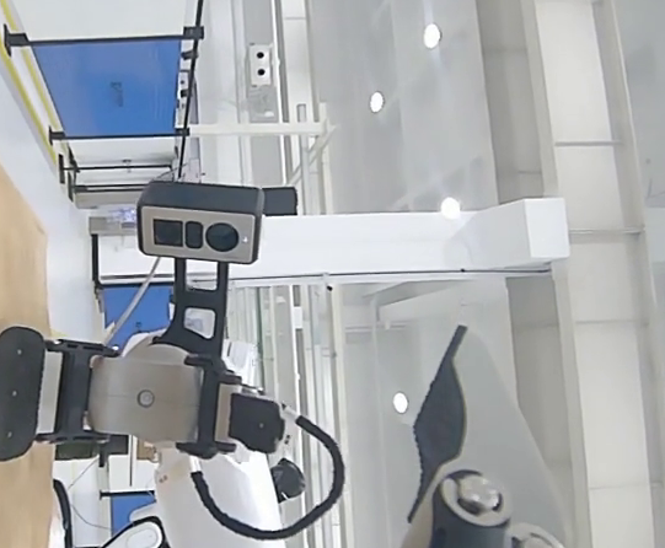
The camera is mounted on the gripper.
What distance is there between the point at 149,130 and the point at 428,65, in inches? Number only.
161.5
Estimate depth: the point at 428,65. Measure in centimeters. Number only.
749.3
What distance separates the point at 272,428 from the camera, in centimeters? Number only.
24.8
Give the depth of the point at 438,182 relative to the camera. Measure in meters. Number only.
7.388
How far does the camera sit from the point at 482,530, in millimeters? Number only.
80
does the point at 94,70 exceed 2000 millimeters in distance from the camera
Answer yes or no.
Yes.
